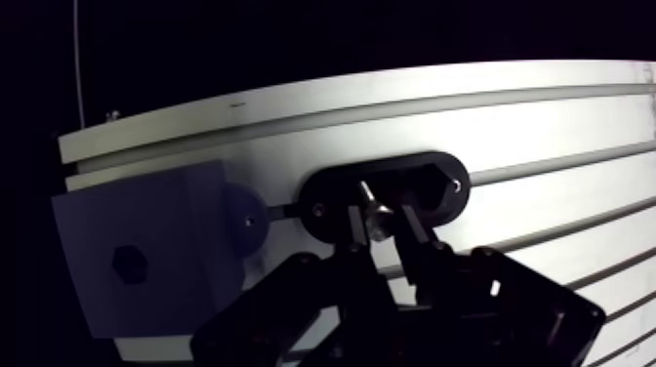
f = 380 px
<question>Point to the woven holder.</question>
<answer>This photo doesn't show any woven holder.</answer>
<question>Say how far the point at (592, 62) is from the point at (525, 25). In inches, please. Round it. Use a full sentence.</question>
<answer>The vector from the point at (592, 62) to the point at (525, 25) has a length of 3 inches.</answer>
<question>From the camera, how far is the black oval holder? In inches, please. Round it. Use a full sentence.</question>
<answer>The camera sees the black oval holder at a depth of 8 inches.</answer>
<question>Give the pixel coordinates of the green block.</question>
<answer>This image doesn't seem to have a green block in it.</answer>
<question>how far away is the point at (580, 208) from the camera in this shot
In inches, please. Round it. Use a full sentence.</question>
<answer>The point at (580, 208) appears at a camera distance of 9 inches.</answer>
